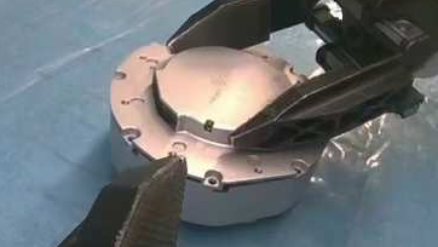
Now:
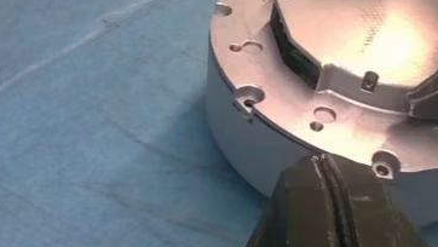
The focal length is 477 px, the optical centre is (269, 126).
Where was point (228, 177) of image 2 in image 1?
hidden
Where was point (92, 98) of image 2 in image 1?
[32, 130]
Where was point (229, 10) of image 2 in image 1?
[124, 75]
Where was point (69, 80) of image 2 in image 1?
[14, 117]
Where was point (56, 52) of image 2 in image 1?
[3, 97]
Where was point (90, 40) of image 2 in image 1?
[29, 88]
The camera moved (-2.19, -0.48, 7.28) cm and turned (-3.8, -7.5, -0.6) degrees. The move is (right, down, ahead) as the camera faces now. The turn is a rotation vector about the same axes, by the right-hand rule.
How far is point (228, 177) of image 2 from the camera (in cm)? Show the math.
Match in image 1: hidden, so can't triangulate
Estimated depth ~ 13.6 cm
